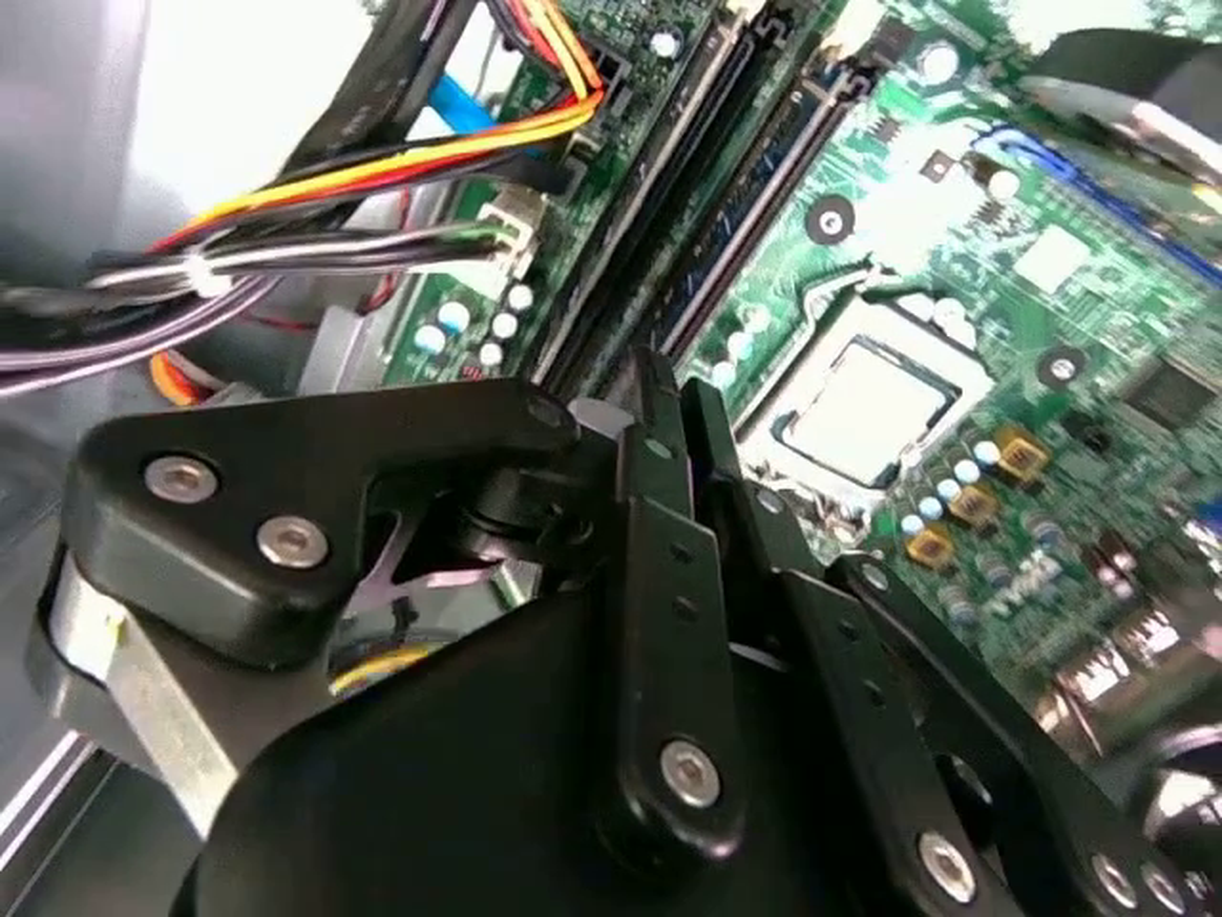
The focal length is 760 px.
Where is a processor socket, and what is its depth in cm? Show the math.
Position in the image: (881, 386)
Edges: (801, 488), (932, 326)
Apparent size = sqrt((932 - 801)**2 + (488 - 326)**2) = 208 px
Actual size ~ 5.6 cm
Depth = focal length * actual size / apparent size = 760 * 5.6 / 208 = 20.5 cm
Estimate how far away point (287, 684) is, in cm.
7.0
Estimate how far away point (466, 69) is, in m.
0.179
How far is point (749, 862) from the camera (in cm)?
6.5
